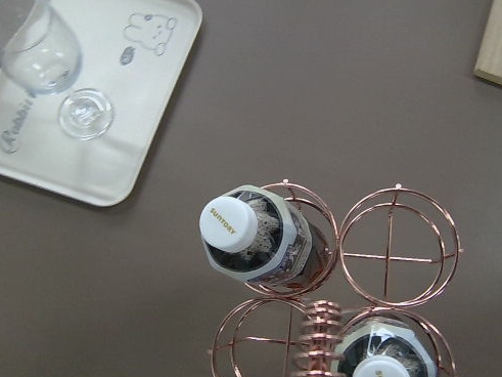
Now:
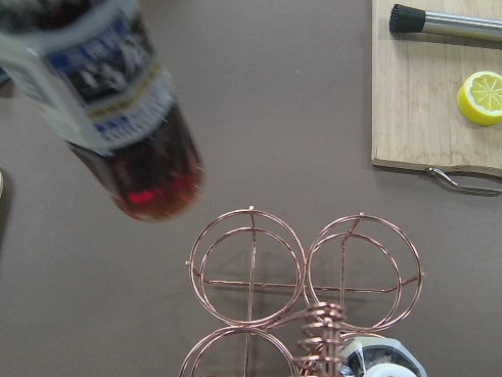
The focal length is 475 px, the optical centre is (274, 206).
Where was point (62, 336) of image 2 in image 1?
[225, 137]
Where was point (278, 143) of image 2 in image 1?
[404, 42]
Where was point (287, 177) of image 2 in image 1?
[405, 68]
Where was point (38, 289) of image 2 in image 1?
[213, 102]
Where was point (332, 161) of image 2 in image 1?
[443, 64]
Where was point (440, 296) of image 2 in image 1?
[499, 181]
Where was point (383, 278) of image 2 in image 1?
[460, 158]
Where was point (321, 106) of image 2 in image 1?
[445, 20]
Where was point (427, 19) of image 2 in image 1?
out of view
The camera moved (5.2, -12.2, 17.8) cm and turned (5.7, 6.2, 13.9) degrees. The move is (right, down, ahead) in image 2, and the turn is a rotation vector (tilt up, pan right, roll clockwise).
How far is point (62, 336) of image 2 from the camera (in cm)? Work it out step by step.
Same point in image 1: (225, 137)
Lens distortion: small
Without the rotation = (225, 137) rotated by (-5.7, -6.2, -13.9) degrees = (164, 204)
Disparity in y = 204 - 336 = -132 px
Pixels from centre = 204 - 206 = -2 px
Depth = (focal length × move down - pixels from centre × move ahead) / disparity = (475 × (-12.2) - (-2) × 17.8) / (-132) = (-5795 - (-35.6)) / (-132) = -5759.4 / (-132) = 43.6 cm
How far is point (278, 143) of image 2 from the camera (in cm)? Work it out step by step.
Same point in image 1: (404, 42)
Lens distortion: small
Without the rotation = (404, 42) rotated by (-5.7, -6.2, -13.9) degrees = (312, 77)
Disparity in y = 77 - 143 = -66 px
Pixels from centre = 77 - 206 = -129 px
Depth = (focal length × move down - pixels from centre × move ahead) / disparity = (475 × (-12.2) - (-129) × 17.8) / (-66) = (-5795 - (-2296.2)) / (-66) = -3498.8 / (-66) = 53.0 cm
